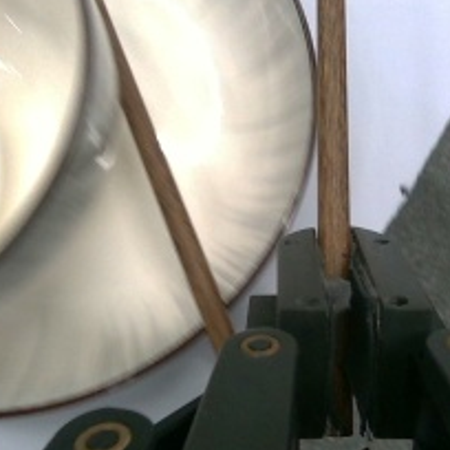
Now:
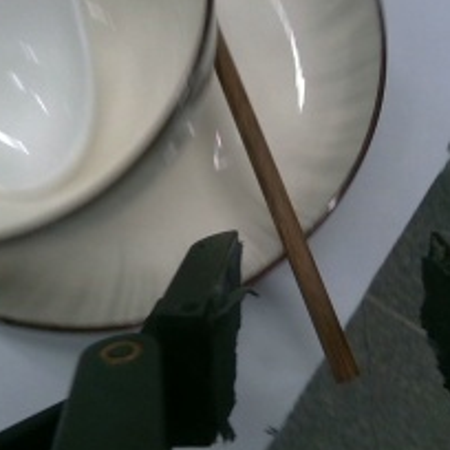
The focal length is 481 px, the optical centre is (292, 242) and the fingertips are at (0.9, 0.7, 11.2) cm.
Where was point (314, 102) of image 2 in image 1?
[243, 154]
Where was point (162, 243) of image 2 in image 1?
[85, 307]
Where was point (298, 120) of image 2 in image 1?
[226, 178]
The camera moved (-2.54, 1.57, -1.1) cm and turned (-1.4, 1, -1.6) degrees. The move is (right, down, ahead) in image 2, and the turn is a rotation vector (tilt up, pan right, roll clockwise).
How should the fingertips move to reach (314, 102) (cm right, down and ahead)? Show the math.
Same point in image 1: (243, 154)
Lens distortion: small
Corrected for the turn = (243, 154) rotated by (1.4, -1, 1.6) degrees = (237, 140)
Parallax in x = 237 - 314 = -77 px
Pixels from centre = 237 - 292 = -55 px
Depth = (focal length * move right - pixels from centre * move ahead) / parallax = (481 * (-2.54) - (-55) * (-1.1)) / (-77) = (-1221.74 - 60.5) / (-77) = -1282.24 / (-77) = 16.7 cm
Right of the camera = (x - centre x) * depth / focal length = (314 - 292) * 16.7 / 481 = 0.8 cm
Down from the camera = (y - centre y) * depth / focal length = (102 - 242) * 16.7 / 481 = -4.9 cm
From the fingertips = (right, down, depth) - fingertips = (0.8, -4.9, 16.7) - (0.9, 0.7, 11.2) = (-0.1, -5.6, 5.5) cm
Would closing now pinch that exact spot? no
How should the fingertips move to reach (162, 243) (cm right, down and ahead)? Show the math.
Same point in image 1: (85, 307)
Lens distortion: small
Corrected for the turn = (85, 307) rotated by (1.4, -1, 1.6) degrees = (74, 290)
Parallax in x = 74 - 162 = -88 px
Pixels from centre = 74 - 292 = -218 px
Depth = (focal length * move right - pixels from centre * move ahead) / parallax = (481 * (-2.54) - (-218) * (-1.1)) / (-88) = (-1221.74 - 239.8) / (-88) = -1461.54 / (-88) = 16.6 cm
Right of the camera = (x - centre x) * depth / focal length = (162 - 292) * 16.6 / 481 = -4.5 cm
Down from the camera = (y - centre y) * depth / focal length = (243 - 242) * 16.6 / 481 = 0.0 cm
From the fingertips = (right, down, depth) - fingertips = (-4.5, 0.0, 16.6) - (0.9, 0.7, 11.2) = (-5.4, -0.7, 5.4) cm
Would closing now pinch that exact spot? no
